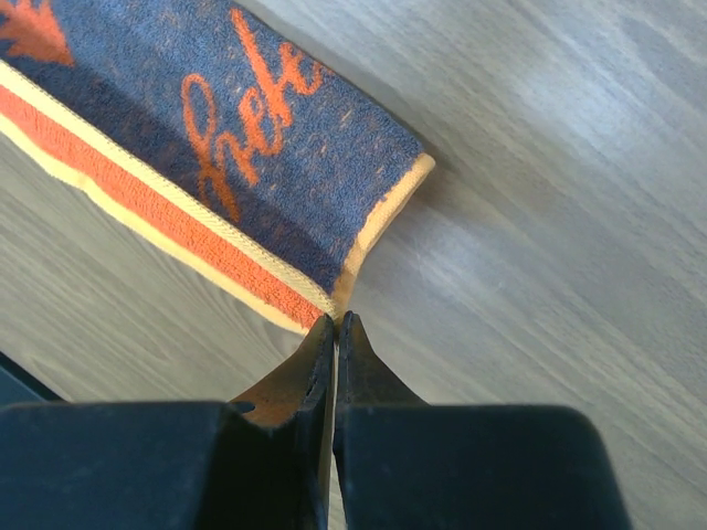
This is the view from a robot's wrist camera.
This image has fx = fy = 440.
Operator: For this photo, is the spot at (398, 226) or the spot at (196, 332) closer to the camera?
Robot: The spot at (398, 226)
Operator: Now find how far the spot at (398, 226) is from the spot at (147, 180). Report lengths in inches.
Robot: 4.7 inches
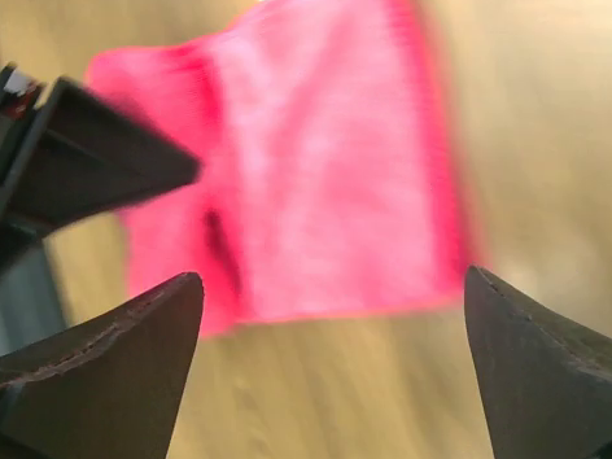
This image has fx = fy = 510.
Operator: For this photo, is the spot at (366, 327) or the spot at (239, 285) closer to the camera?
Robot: The spot at (366, 327)
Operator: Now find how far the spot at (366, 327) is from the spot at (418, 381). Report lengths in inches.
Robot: 1.4 inches
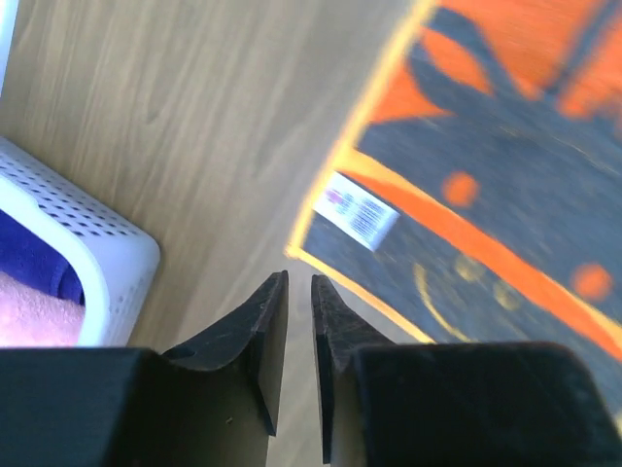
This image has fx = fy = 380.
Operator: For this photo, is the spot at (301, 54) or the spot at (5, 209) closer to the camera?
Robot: The spot at (5, 209)
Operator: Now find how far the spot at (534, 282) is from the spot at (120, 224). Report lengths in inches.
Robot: 11.4 inches
